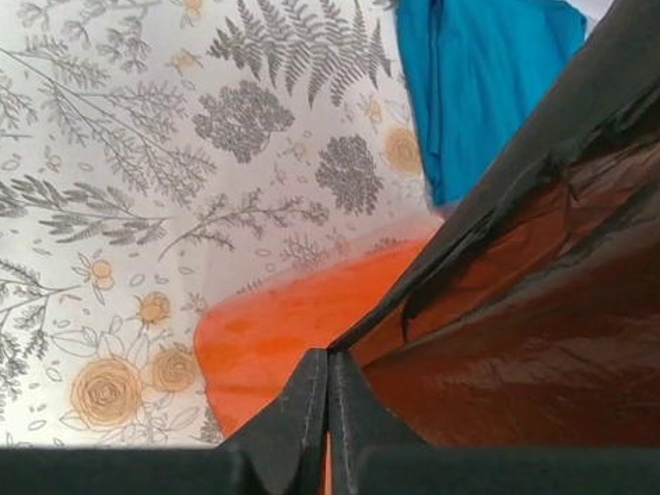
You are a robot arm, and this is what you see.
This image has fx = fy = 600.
Let me know whether the bright blue cloth at <478, 63> is farther from the camera than 100 centimetres. Return a boolean. -> false
From this vantage point, how far off is the spot at pixel <169, 411>? Tell me briefly. -> 36.1 centimetres from the camera.
From where the camera stands, is the spot at pixel <206, 134> or the spot at pixel <274, 420> closer? Tell me briefly. -> The spot at pixel <274, 420> is closer.
